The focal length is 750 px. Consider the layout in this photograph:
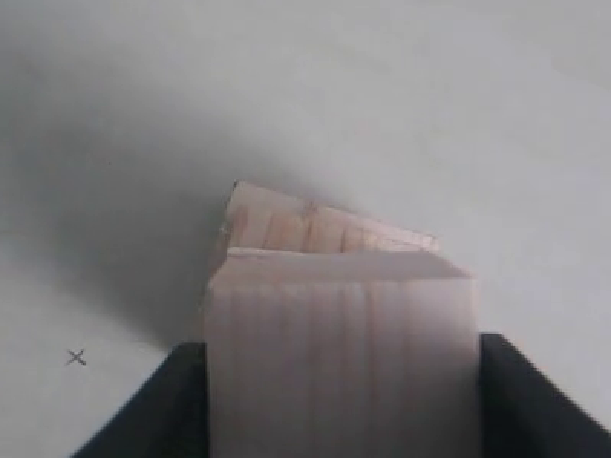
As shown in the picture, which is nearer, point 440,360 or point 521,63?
point 440,360

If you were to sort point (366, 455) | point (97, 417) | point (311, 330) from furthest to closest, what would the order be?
point (97, 417)
point (311, 330)
point (366, 455)

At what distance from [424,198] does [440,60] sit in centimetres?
6.7

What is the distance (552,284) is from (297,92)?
0.150 m

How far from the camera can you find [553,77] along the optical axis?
14.13 inches

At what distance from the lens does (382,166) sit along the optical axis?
0.352 meters

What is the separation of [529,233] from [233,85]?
15.6cm

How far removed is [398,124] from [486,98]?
0.044 metres

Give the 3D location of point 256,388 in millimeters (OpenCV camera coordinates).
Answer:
(-7, 22, 105)

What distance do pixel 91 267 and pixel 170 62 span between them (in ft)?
0.327

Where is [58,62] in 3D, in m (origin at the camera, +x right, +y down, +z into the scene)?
(-0.111, -0.076, 0.343)

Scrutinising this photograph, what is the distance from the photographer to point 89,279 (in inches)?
13.44

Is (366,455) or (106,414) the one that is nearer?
(366,455)

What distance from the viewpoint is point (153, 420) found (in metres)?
0.091

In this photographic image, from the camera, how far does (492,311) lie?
1.160 ft

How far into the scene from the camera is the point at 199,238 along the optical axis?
0.345 m

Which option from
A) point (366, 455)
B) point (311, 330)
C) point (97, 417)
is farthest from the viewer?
point (97, 417)

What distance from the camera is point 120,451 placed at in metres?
0.084

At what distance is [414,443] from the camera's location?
8.7cm

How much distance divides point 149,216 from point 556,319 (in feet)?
0.640

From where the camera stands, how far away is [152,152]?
345 mm

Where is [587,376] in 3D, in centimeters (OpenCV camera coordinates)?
(13.2, 6.9, 35.6)
